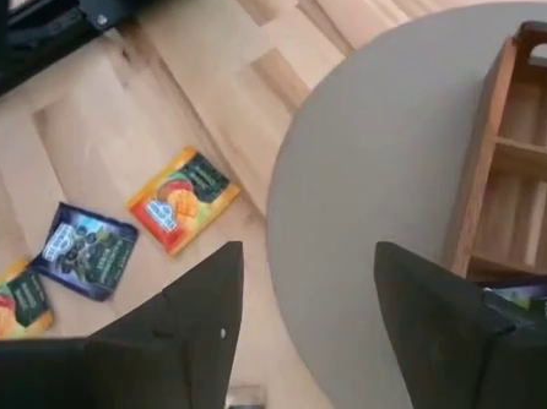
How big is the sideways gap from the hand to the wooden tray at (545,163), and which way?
right 16.6 cm
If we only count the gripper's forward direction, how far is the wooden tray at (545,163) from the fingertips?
15.2 cm
